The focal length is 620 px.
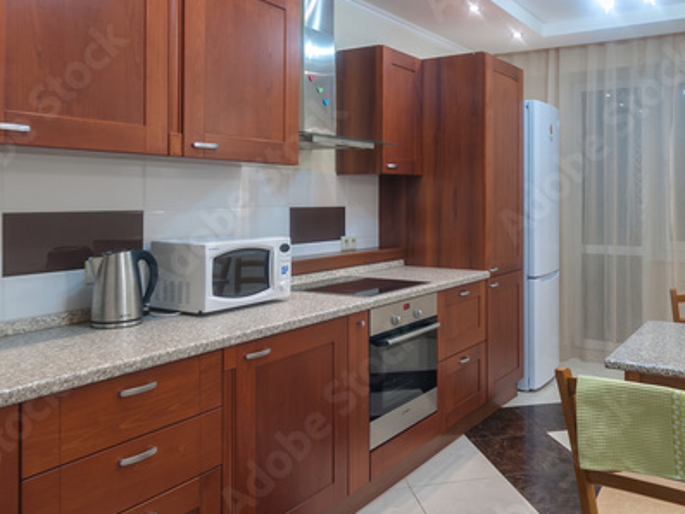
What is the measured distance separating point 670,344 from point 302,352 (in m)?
1.37

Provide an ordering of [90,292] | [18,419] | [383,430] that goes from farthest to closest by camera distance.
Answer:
[383,430] → [90,292] → [18,419]

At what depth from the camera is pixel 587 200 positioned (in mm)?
4891

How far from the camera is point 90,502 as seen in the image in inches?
70.6

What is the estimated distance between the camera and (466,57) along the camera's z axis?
147 inches

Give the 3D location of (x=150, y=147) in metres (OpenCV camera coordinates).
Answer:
(-0.65, -0.40, 2.22)

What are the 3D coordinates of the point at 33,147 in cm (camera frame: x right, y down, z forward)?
(-99, -38, 212)

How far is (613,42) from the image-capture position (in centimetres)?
463

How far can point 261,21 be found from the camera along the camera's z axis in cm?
259

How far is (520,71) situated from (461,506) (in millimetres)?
2767

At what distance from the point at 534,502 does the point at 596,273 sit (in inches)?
103

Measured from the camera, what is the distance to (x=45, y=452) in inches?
66.5

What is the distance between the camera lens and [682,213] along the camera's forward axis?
14.6 feet

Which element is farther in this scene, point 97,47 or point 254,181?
point 254,181

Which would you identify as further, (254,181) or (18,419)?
(254,181)

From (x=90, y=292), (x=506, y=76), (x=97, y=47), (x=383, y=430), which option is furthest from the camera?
(x=506, y=76)

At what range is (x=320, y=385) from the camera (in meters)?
2.54

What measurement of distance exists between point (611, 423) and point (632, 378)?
0.57 m

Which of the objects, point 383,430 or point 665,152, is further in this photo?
point 665,152

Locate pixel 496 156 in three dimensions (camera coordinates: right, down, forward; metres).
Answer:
(1.02, -0.67, 3.83)

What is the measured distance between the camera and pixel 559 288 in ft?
16.6

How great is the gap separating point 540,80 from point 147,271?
12.8 ft

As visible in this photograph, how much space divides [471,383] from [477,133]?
1522 mm
